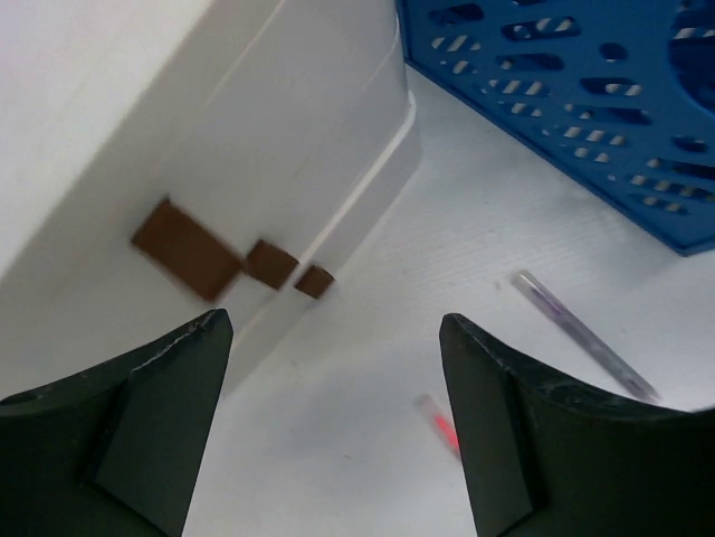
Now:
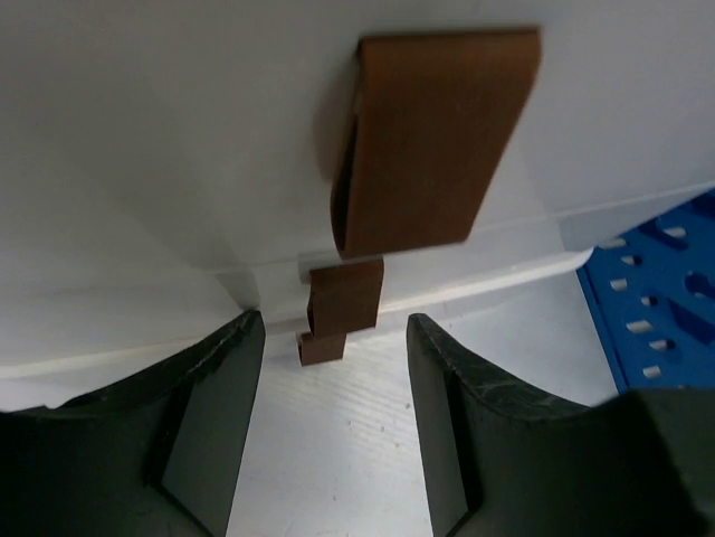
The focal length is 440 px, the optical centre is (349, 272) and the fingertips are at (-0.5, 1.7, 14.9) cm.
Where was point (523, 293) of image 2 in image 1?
[427, 144]
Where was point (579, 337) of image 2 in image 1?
[486, 141]
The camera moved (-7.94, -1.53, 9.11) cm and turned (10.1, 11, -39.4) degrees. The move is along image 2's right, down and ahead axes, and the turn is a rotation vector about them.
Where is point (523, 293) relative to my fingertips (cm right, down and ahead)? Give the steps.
Match in image 1: (427, 144)
Lens distortion: small
Without the rotation = (427, 144) rotated by (-10.1, -11, 39.4) degrees = (382, 268)
Shift in x = 382 - 523 = -141 px
Pixels from centre = 382 - 349 = 33 px
Depth = (focal length * move right - pixels from centre * move ahead) / shift = (440 * (-7.94) - 33 * 9.11) / (-141) = (-3493.6 - 300.63) / (-141) = -3794.23 / (-141) = 26.9 cm
Right of the camera = (x - centre x) * depth / focal length = (523 - 349) * 26.9 / 440 = 10.6 cm
Down from the camera = (y - centre y) * depth / focal length = (293 - 272) * 26.9 / 440 = 1.3 cm
From the fingertips = (right, down, depth) - fingertips = (10.6, 1.3, 26.9) - (-0.5, 1.7, 14.9) = (11.1, -0.4, 12.0) cm
Between the fingers? no
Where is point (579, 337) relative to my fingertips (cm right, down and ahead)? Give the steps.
Match in image 1: (486, 141)
Lens distortion: small
Without the rotation = (486, 141) rotated by (-10.1, -11, 39.4) degrees = (425, 302)
Shift in x = 425 - 579 = -154 px
Pixels from centre = 425 - 349 = 76 px
Depth = (focal length * move right - pixels from centre * move ahead) / shift = (440 * (-7.94) - 76 * 9.11) / (-154) = (-3493.6 - 692.36) / (-154) = -4185.96 / (-154) = 27.2 cm
Right of the camera = (x - centre x) * depth / focal length = (579 - 349) * 27.2 / 440 = 14.2 cm
Down from the camera = (y - centre y) * depth / focal length = (337 - 272) * 27.2 / 440 = 4.0 cm
From the fingertips = (right, down, depth) - fingertips = (14.2, 4.0, 27.2) - (-0.5, 1.7, 14.9) = (14.7, 2.3, 12.3) cm
Between the fingers? no
